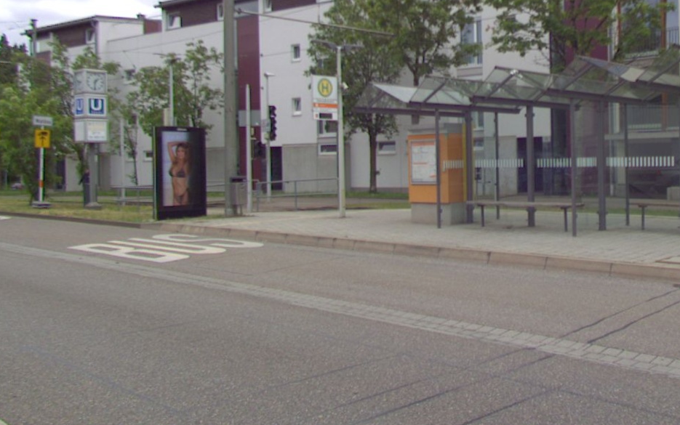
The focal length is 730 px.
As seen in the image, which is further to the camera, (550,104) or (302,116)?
(302,116)

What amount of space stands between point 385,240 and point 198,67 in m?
29.6

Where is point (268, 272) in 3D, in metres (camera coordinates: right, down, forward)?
(-1.00, 0.84, 11.01)

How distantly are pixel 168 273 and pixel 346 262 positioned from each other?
8.75 ft

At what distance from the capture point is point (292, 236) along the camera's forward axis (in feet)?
46.3

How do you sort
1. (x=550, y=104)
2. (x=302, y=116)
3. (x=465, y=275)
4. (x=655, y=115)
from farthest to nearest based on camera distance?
(x=302, y=116) → (x=655, y=115) → (x=550, y=104) → (x=465, y=275)

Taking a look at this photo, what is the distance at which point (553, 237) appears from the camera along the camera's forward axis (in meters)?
11.6

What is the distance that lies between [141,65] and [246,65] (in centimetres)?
1000

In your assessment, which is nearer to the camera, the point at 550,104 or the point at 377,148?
the point at 550,104

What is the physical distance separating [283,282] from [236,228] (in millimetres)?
6171

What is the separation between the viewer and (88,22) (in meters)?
49.2

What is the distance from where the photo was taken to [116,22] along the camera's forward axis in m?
49.8

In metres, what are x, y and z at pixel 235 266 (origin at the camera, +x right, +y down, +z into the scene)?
(-1.59, 0.81, 11.90)

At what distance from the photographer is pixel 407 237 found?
12765 millimetres

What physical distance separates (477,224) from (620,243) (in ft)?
13.1

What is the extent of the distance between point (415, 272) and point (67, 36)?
155 ft

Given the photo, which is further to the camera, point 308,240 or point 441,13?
point 441,13

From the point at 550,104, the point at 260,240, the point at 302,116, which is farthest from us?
the point at 302,116

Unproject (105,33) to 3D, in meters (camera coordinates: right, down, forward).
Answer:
(-14.93, -11.31, 49.32)

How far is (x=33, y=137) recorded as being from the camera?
28.9 meters

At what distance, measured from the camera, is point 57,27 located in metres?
51.7

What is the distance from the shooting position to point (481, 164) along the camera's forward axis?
14.0 m

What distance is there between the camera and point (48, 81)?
1884 inches
